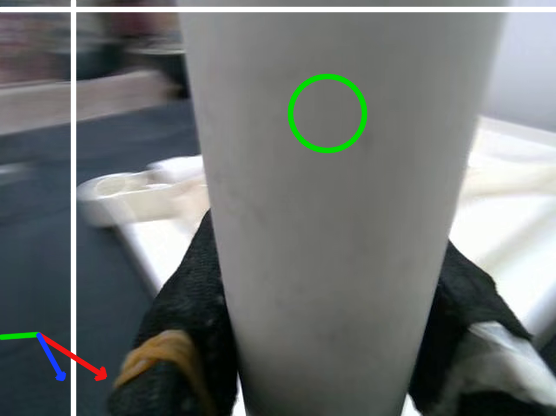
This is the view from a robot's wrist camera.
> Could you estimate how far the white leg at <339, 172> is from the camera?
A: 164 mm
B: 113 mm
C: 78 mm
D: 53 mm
D
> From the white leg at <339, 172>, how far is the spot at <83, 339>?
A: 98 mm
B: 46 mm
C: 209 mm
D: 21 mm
C
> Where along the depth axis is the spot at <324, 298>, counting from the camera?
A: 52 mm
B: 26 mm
A
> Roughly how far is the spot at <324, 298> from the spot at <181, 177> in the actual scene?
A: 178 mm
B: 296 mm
B
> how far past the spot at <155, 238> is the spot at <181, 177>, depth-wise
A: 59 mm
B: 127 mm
A
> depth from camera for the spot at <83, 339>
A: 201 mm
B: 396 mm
A
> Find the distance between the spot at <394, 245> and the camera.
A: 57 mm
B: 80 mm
A
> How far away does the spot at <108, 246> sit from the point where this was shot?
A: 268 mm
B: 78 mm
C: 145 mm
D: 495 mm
A
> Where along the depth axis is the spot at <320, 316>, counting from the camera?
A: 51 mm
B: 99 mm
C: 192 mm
A
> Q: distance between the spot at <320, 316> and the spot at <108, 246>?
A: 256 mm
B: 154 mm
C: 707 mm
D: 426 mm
A
